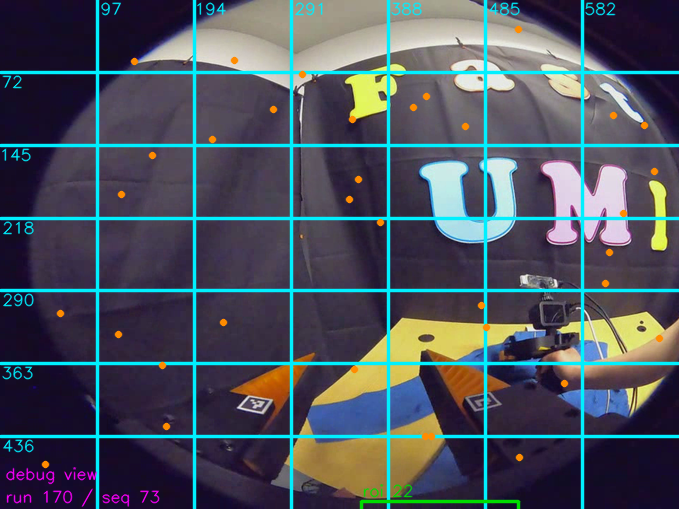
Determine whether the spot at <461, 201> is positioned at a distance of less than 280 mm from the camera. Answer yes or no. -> No
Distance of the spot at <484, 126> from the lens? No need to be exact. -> 532 mm
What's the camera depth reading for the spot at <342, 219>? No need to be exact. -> 915 mm
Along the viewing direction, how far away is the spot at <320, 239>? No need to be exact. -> 928 mm
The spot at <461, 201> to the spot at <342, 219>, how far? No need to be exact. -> 470 mm
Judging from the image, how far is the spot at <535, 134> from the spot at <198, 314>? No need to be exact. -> 1237 mm
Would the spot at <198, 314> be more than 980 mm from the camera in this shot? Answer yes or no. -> No
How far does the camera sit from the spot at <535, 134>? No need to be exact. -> 411 mm
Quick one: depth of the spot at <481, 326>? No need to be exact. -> 636 mm
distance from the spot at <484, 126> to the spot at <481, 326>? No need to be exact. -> 799 mm
